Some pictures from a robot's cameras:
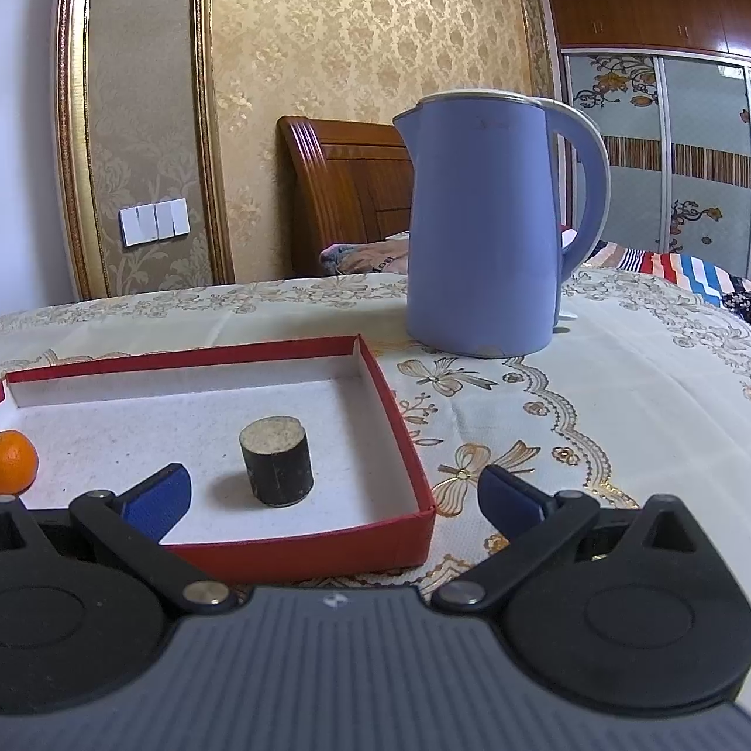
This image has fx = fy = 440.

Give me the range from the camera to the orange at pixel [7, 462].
0.206 m
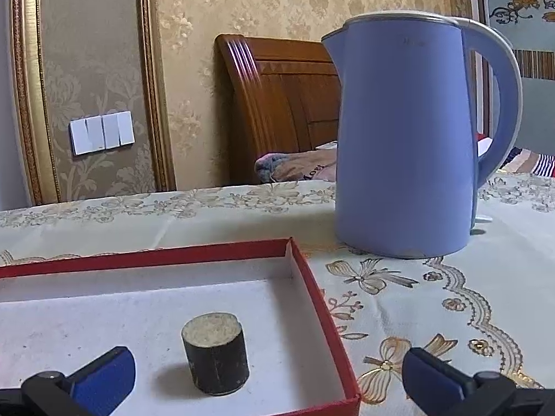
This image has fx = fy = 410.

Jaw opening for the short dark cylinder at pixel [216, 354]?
0.032 m
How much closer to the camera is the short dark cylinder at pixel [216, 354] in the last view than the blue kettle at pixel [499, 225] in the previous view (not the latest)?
0.127 m
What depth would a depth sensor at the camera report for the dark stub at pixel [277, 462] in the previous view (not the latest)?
0.200 m
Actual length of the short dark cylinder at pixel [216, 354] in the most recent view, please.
0.046 m
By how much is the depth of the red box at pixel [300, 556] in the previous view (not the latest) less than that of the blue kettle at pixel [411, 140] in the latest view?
0.185 m
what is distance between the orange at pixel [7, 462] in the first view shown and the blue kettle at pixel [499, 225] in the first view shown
0.398 m
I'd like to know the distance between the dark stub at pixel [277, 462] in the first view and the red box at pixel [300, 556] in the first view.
0.054 m
